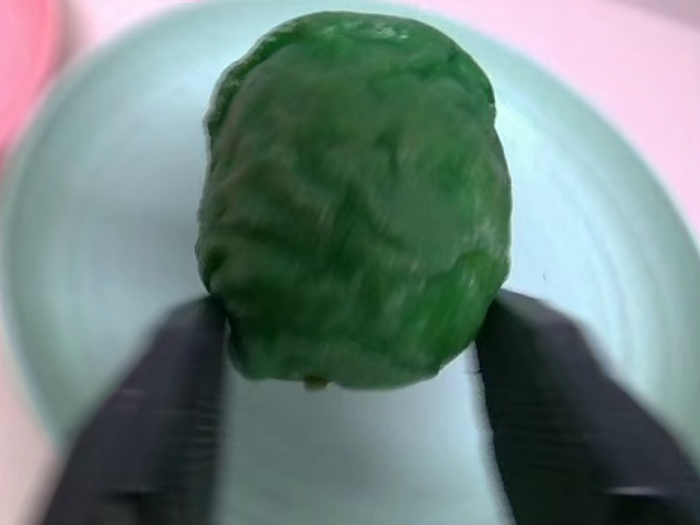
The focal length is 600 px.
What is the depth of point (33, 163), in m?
0.154
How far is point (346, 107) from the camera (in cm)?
8.4
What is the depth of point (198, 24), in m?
0.203
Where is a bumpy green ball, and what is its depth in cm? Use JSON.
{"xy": [355, 245], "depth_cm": 8.0}
